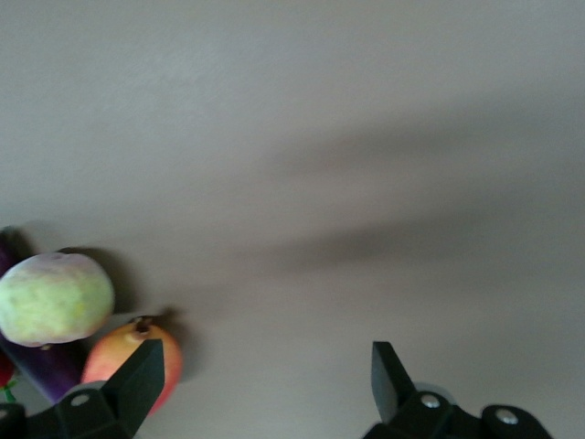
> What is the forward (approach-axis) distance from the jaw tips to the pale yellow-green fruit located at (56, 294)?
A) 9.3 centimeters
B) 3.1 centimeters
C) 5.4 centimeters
A
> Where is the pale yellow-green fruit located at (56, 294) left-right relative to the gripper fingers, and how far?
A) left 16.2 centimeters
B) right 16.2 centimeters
A
